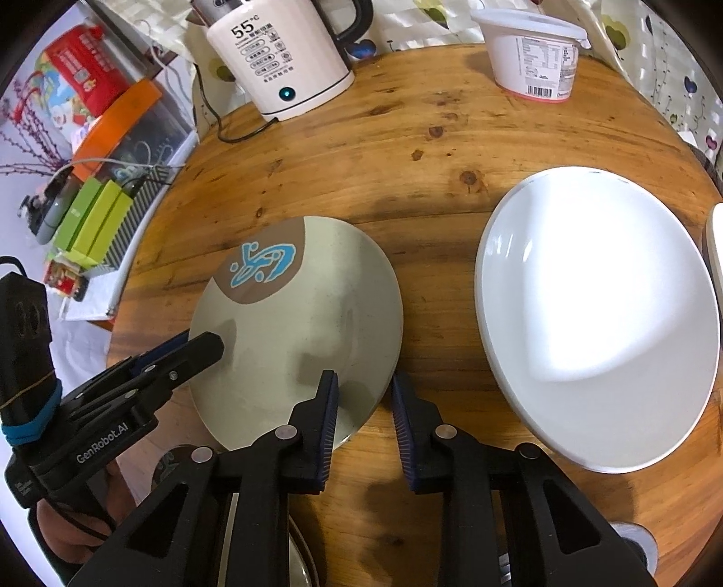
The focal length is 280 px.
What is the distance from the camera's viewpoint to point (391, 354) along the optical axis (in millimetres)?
121

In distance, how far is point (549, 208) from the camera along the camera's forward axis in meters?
0.080

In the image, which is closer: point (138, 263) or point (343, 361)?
point (343, 361)

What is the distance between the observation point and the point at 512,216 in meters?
0.081

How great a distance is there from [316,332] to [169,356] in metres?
0.086

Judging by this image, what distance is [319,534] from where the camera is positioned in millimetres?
115

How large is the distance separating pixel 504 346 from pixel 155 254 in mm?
384

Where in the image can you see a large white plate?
[601,316]

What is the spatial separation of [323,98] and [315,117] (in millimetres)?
38

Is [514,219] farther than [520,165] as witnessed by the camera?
No

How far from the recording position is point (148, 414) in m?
0.090

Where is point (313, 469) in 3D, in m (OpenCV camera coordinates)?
(-0.013, 0.044, 0.065)

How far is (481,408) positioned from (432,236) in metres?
0.100

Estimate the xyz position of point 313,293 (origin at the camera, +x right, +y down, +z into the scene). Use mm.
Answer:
(-27, -7, 157)

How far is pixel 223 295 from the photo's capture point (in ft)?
0.580

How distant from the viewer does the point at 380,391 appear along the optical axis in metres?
0.118

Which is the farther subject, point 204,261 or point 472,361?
point 204,261

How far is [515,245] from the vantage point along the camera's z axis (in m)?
0.080
